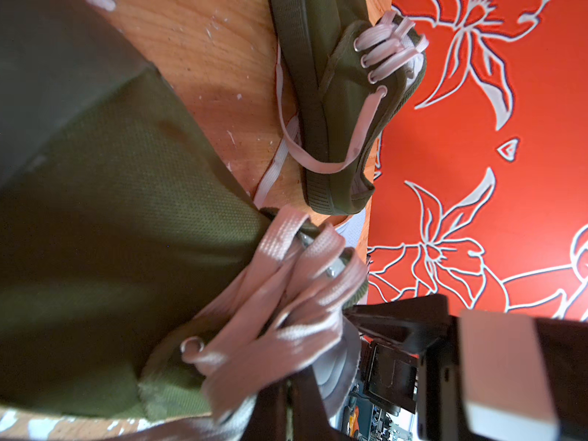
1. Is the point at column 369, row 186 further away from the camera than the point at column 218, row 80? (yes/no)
yes
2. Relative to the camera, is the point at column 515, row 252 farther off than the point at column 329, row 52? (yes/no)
yes
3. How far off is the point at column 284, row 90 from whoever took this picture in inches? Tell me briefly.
I'd say 8.2 in.
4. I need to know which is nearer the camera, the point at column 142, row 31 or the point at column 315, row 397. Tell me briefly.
The point at column 315, row 397 sits closer.
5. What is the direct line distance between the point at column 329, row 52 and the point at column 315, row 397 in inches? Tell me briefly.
Straight line: 7.5 in.
